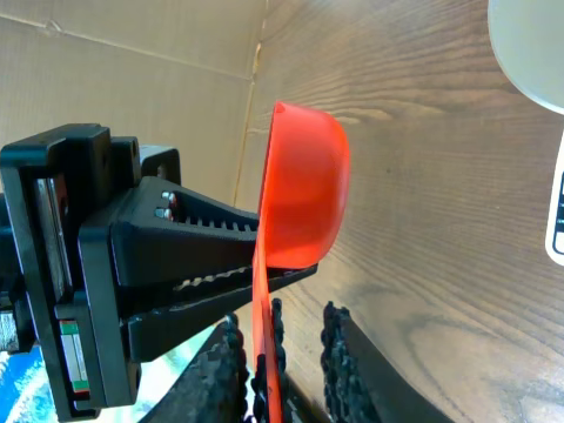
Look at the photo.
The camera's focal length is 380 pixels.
What's the depth of pixel [457, 326] in this frame?
=> It's roughly 32.8 centimetres from the lens.
Tell me how far it is between pixel [469, 98] and pixel [166, 39].
=> They're about 67.4 centimetres apart.
Depth-wise, which is further back, pixel [17, 234] or pixel [526, 287]?
=> My answer is pixel [526, 287].
Check if pixel [469, 98] is closer to camera than pixel [39, 59]. Return a boolean.
=> true
